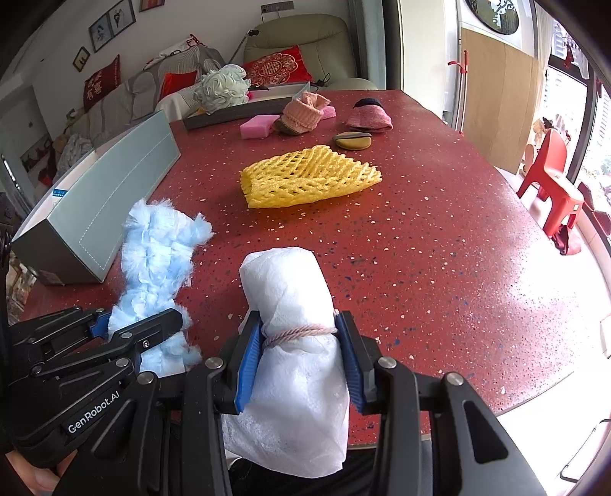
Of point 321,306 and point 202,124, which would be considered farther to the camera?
point 202,124

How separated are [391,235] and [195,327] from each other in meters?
0.161

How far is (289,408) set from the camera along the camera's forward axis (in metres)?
0.079

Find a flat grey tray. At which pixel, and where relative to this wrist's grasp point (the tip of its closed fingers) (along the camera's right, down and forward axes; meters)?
[236,111], offset (-0.134, -0.359, 0.292)

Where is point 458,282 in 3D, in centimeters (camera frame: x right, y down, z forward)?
(11.3, 1.6, 13.8)

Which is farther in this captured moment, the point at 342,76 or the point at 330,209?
the point at 342,76

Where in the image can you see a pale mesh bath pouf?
(223,88)

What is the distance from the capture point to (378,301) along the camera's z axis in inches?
5.55

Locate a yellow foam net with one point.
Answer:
[309,177]

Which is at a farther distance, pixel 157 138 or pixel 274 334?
pixel 157 138

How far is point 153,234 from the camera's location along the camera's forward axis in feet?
0.448

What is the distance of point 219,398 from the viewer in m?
0.063

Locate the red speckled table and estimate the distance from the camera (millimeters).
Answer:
(438, 248), 159 millimeters

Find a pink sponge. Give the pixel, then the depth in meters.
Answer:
[257, 126], 0.323 meters

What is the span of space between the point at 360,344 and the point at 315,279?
4.1 cm

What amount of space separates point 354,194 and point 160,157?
296mm

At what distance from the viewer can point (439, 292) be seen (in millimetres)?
137

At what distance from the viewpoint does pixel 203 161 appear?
0.314m

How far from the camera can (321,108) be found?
307 mm

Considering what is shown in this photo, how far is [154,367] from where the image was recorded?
11.2 cm

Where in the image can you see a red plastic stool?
[553, 191]

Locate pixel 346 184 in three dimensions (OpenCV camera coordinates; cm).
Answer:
(4.0, -6.4, 18.6)

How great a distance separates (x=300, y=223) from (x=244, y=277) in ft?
0.295
